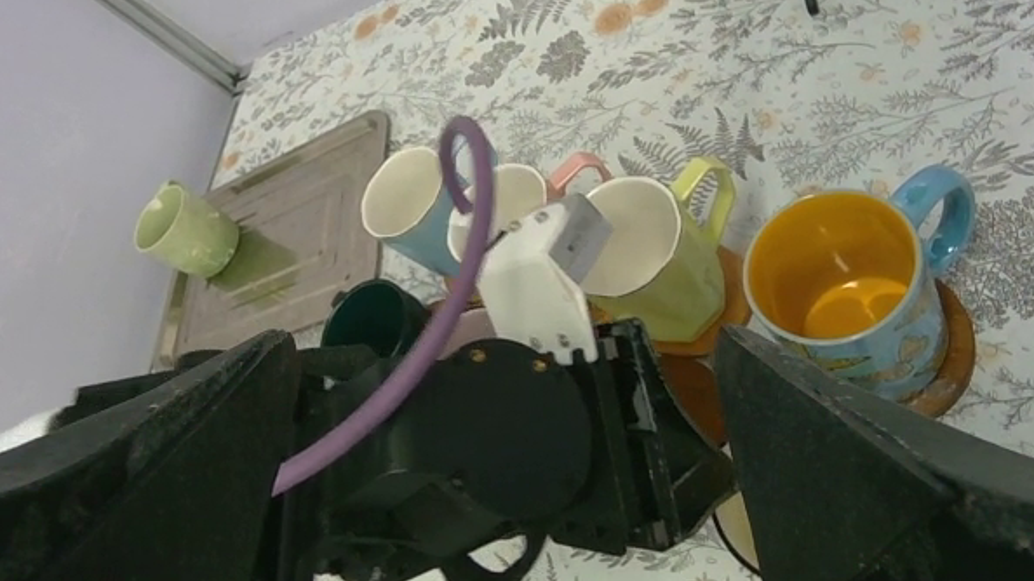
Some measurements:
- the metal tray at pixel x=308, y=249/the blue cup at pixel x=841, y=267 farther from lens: metal tray
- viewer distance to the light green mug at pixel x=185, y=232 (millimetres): 854
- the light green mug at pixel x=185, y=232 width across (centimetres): 8.3
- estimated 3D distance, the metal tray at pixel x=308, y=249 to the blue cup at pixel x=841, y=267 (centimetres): 57.0
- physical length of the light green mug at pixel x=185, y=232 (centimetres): 12.1
